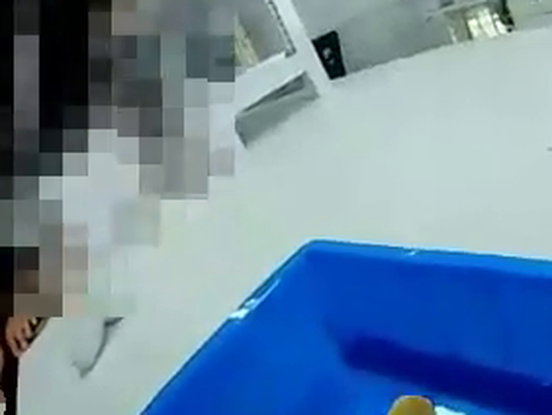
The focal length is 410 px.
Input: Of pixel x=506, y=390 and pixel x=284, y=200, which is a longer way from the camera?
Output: pixel x=284, y=200
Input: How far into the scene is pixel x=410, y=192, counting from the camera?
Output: roughly 14.8 in
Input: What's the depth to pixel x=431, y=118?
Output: roughly 20.5 in
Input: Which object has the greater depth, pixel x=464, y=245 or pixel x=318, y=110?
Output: pixel x=318, y=110
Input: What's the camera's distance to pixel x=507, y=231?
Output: roughly 9.9 in
